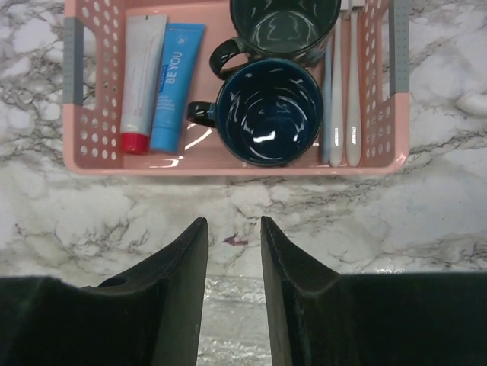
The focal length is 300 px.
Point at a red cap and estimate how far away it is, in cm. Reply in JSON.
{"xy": [134, 142], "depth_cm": 31.4}
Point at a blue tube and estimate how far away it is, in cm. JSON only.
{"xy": [183, 37], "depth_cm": 32.8}
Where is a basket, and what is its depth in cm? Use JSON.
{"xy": [92, 133], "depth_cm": 29.2}
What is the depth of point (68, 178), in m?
0.357
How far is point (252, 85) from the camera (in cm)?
27.0
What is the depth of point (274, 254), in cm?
9.5
